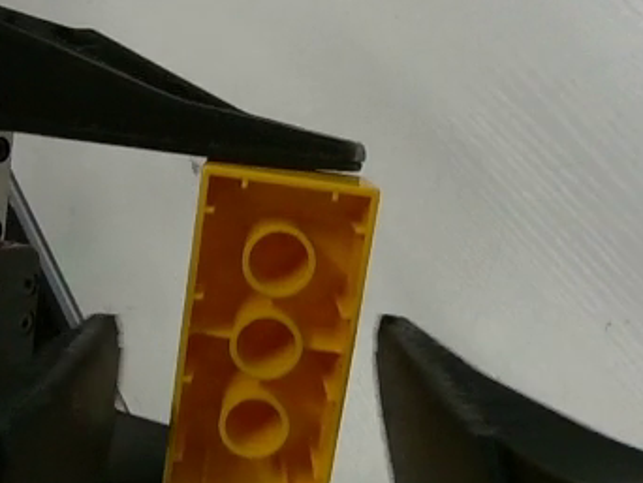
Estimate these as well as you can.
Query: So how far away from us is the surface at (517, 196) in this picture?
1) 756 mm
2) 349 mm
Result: 2
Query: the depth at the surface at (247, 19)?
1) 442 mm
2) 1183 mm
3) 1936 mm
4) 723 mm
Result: 1
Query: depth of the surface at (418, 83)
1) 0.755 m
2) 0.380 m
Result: 2
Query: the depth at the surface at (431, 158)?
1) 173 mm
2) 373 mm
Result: 2
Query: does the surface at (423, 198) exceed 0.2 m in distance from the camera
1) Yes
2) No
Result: 1
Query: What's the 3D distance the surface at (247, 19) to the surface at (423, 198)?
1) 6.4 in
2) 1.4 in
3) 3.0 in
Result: 1
